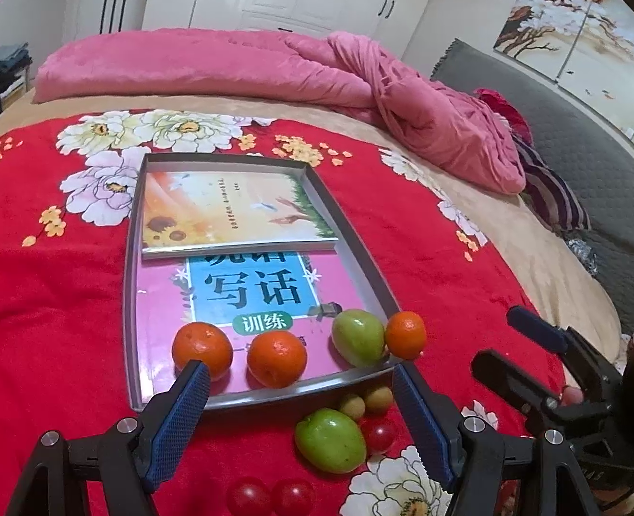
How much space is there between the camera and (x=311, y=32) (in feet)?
6.792

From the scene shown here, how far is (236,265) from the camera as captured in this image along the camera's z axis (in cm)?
26.6

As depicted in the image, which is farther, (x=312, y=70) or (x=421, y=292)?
(x=312, y=70)

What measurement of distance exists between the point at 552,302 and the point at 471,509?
23.22 inches

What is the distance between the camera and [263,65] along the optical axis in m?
0.621

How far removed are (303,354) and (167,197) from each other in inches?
8.81

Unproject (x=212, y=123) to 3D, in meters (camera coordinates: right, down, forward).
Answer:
(-0.172, -0.230, 0.441)

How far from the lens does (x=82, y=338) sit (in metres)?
0.167

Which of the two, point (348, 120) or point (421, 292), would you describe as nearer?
point (421, 292)

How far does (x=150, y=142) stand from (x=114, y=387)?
343 millimetres

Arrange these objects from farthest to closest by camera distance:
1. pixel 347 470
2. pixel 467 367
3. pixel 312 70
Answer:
1. pixel 312 70
2. pixel 467 367
3. pixel 347 470

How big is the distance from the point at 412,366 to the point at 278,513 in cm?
14.1

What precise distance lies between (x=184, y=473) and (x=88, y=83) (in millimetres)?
749

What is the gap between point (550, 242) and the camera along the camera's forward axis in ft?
2.436

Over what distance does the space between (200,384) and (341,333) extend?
142 mm

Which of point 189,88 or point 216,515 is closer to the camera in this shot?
point 216,515

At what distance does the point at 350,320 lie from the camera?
22.5 cm

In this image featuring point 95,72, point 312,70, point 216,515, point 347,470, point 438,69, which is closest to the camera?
point 216,515

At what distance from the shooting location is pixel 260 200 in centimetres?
33.8

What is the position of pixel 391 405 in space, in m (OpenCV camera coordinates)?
(0.065, 0.123, 0.223)

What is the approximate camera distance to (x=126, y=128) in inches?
14.02

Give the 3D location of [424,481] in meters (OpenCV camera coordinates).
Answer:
(0.091, 0.179, 0.180)

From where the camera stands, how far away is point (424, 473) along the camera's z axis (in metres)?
0.185
